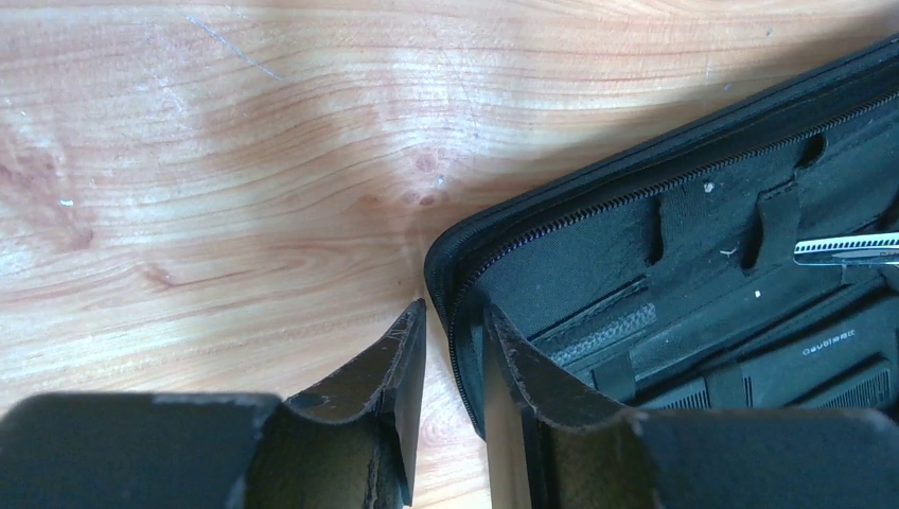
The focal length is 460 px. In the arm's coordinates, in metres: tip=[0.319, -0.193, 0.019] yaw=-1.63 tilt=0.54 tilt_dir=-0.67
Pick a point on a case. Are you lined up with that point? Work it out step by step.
Case: at (632, 264)
Where the gripper would land: (453, 312)
Error right in the image: about 0.071 m
Error up in the image: about 0.005 m
Image right, in the arm's axes = (cos(yaw), sin(yaw)) = (cos(-1.63), sin(-1.63)) = (-0.059, -0.998)
Image up, in the arm's axes = (-sin(yaw), cos(yaw)) = (0.998, -0.059)
Move = error right * image right + error up * image up = 0.071 * (-0.059, -0.998) + 0.005 * (0.998, -0.059) = (0.001, -0.071) m
Target = tip + move = (0.319, -0.193) + (0.001, -0.071) = (0.320, -0.264) m
Length of the move = sqrt(0.001^2 + (-0.071)^2) = 0.071 m
Lined up (within 0.02 m)? 0.071 >= 0.02, so no
